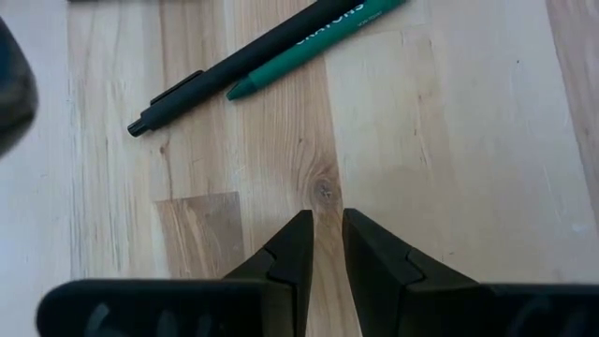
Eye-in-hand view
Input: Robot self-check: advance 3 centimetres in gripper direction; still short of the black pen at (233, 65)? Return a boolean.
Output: true
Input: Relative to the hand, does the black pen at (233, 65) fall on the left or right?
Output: Left, I think.
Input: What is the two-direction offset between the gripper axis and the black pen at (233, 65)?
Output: Go 4.0 centimetres left and 5.3 centimetres up.
